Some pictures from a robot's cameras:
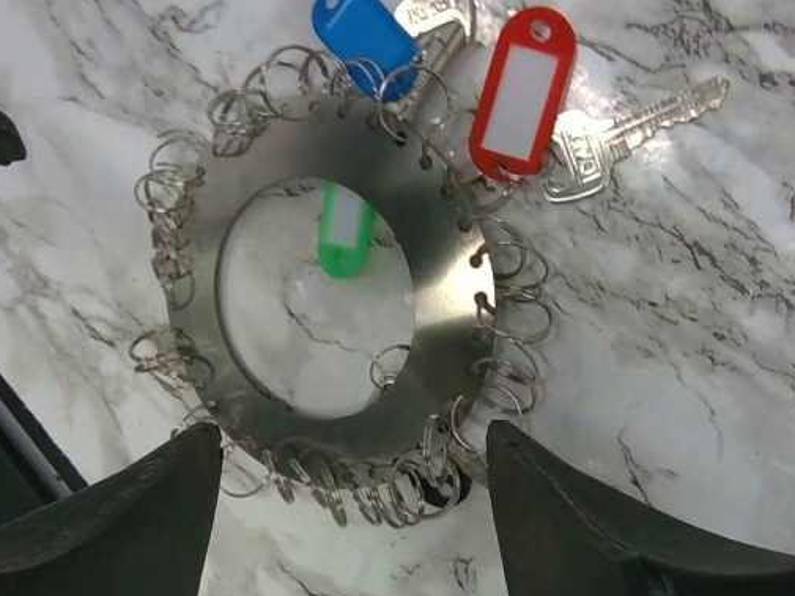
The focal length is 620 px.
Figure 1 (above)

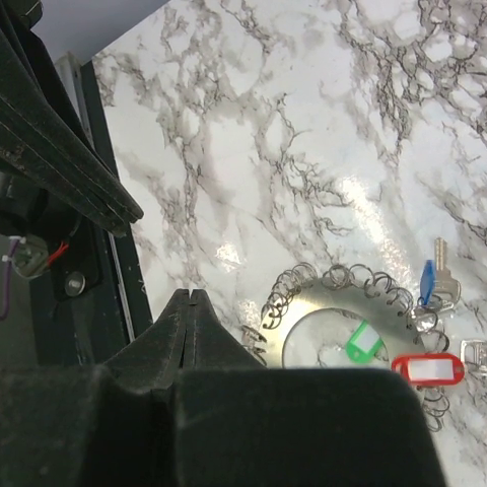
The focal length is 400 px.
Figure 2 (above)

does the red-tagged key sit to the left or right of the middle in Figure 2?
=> right
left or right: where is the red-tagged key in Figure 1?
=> right
